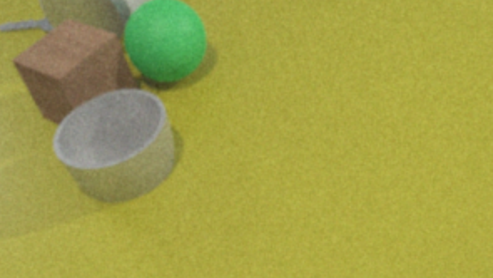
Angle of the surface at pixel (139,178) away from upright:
8 deg
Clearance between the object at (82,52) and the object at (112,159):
8 millimeters
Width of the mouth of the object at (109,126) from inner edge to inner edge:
45 millimeters
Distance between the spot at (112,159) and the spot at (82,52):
52 millimeters
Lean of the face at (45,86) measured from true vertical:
0 deg
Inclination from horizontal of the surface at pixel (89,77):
90 deg
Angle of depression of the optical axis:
41 deg
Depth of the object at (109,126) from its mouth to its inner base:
18 millimeters
